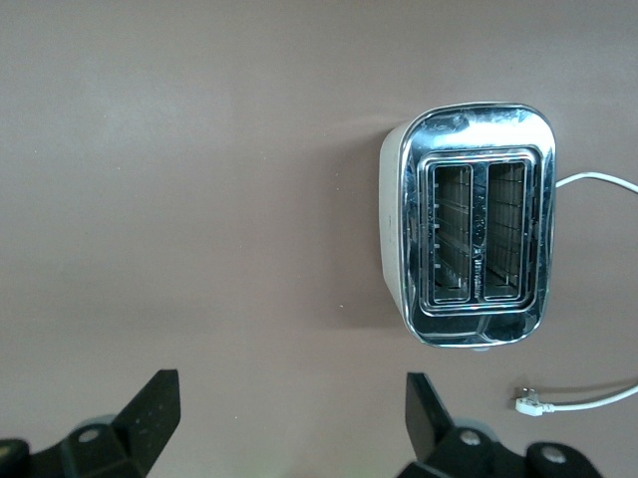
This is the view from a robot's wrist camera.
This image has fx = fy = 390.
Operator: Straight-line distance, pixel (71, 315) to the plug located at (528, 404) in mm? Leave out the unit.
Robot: 717
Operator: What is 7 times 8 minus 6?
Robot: It is 50.
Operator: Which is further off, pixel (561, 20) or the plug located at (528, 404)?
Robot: plug located at (528, 404)
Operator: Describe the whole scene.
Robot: A two-slot toaster with a shiny metal top and a white side sits on a plain greyish-beige surface. A white cord runs off the right edge, and a white plug on a cord lies below the toaster. Two black gripper fingers reach in from the bottom of the view.
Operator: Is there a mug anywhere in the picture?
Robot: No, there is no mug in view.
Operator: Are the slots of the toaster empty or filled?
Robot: They look empty.
